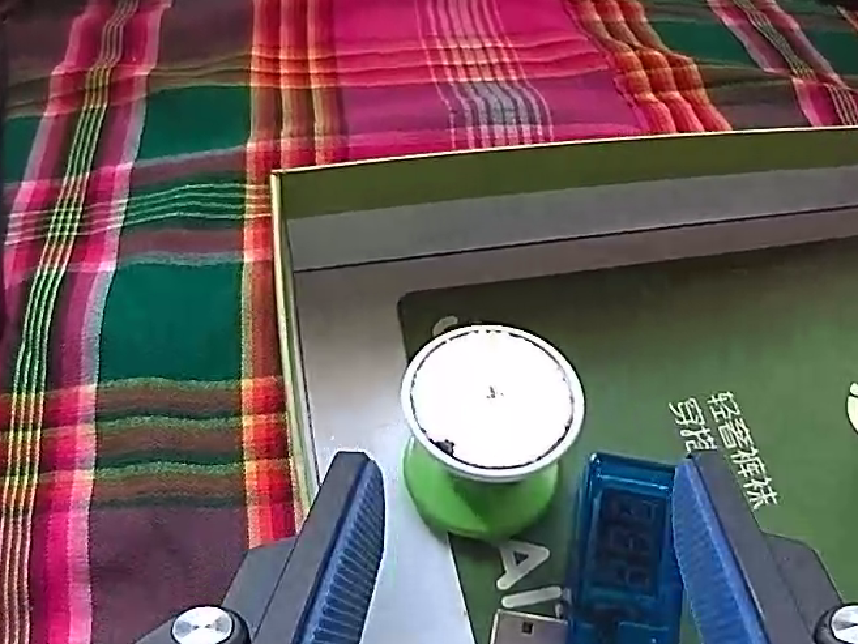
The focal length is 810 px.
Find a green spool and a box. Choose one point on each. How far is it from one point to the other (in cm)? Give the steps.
Green spool: pixel (492, 444), depth ≈ 14.2 cm
Box: pixel (656, 183), depth ≈ 21.2 cm
Offset in the image plane ≈ 6.8 cm
Depth offset = 21.2 − 14.2 = 7.0 cm
Distance = √(offset in the image plane² + depth offset²) = √(6.8² + 7.0²) = 9.8 cm
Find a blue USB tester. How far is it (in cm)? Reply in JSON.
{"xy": [623, 588], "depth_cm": 14.4}
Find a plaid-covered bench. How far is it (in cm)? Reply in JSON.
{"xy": [29, 425], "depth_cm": 16.3}
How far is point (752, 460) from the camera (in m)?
0.18
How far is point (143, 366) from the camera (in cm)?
17.7
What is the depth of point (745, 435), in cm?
18.8
